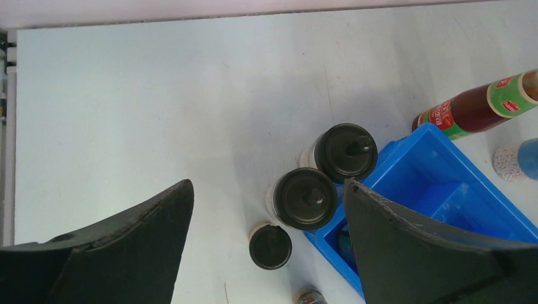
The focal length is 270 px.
Are the gripper and the black-lidded jar at <301, 199> aligned to within 0.05 m? no
What advance is still needed to bring the fingertips level with the small spice jar at <514, 161>? around 0.148 m
Estimate how far the small spice jar at <514, 161> sits to the left or right of the gripper tips. right by 0.345 m
What's the lateral misalignment of the blue tray at <424, 177> relative to the jaws? right by 0.224 m
Tell me the distance from the viewpoint to the black-lidded jar at <301, 199>. around 0.263 m
